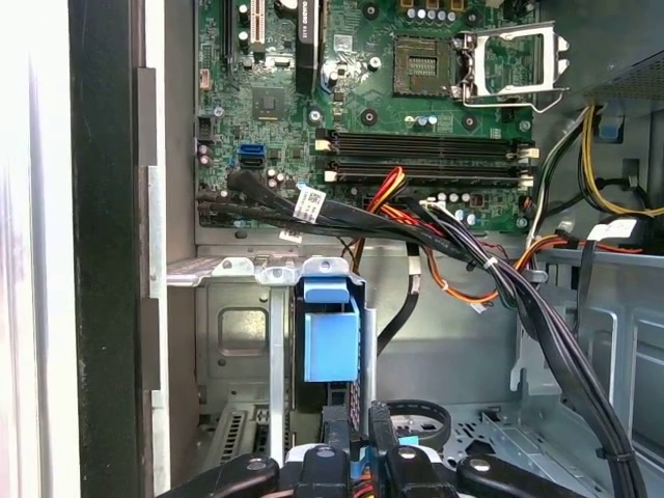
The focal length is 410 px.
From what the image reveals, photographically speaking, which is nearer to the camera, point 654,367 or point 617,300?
point 654,367

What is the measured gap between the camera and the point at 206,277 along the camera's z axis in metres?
0.15

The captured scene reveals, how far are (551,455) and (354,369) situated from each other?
8.05 inches

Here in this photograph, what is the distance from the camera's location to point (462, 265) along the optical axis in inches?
12.66

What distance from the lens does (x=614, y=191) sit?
0.33 m

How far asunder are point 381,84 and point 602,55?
137 mm

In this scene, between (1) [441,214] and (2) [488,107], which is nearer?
(1) [441,214]

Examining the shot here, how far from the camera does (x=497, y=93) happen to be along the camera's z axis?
291mm

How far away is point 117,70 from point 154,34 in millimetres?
19

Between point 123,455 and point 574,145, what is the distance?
349 mm

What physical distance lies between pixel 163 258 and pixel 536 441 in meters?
0.29

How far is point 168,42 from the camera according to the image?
0.22 m

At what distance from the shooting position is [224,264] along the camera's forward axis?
0.15 meters

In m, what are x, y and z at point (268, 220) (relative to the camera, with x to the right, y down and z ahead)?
(-0.035, -0.019, 0.236)

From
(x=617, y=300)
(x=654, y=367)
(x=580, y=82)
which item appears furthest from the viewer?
(x=580, y=82)

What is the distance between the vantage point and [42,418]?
0.30 meters

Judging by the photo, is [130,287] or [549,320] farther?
[549,320]

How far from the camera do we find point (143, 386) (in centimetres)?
13.8

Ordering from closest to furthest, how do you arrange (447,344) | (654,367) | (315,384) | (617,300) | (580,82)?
(315,384) < (654,367) < (617,300) < (580,82) < (447,344)

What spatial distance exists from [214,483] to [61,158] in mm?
283

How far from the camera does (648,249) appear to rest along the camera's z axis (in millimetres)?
312

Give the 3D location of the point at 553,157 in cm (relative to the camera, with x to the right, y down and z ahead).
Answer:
(16.6, -7.1, 30.3)

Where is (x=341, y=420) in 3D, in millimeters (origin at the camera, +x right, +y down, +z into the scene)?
(4, 58, 141)
